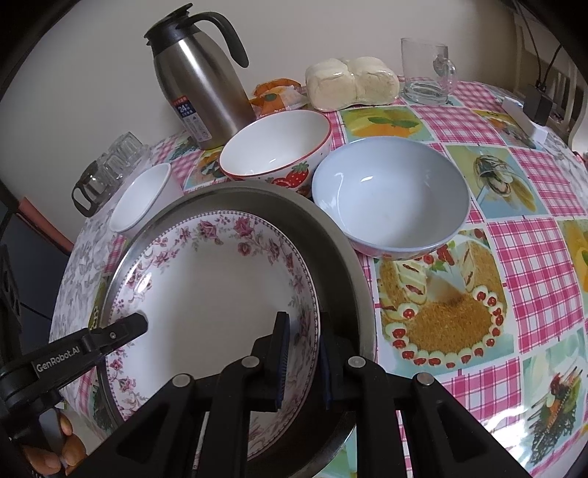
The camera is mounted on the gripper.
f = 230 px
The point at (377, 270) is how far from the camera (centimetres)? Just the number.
16.9
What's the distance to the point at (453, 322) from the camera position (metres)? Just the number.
0.133
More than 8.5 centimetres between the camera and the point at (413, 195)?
yes
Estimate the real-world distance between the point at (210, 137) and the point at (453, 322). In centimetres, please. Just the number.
41.5
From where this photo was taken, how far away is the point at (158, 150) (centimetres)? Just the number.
46.1
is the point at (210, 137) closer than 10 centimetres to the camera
no
